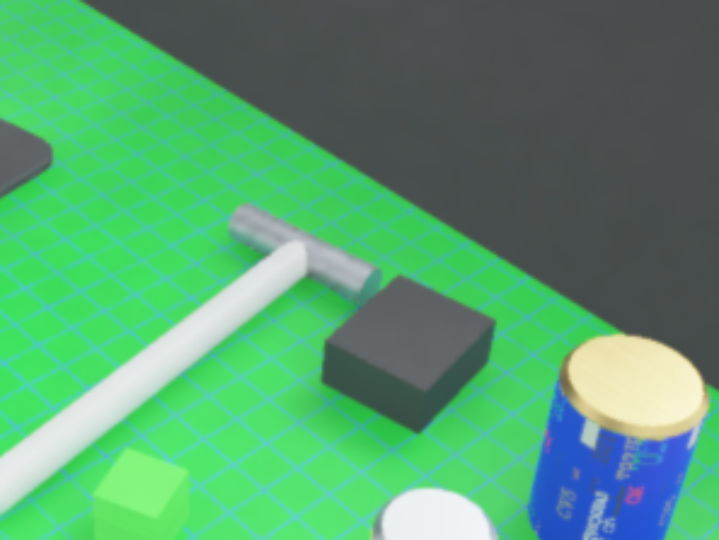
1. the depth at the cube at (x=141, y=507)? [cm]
~70.4 cm
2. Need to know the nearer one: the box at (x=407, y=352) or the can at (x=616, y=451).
The can
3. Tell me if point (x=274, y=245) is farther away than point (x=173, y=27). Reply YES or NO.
NO
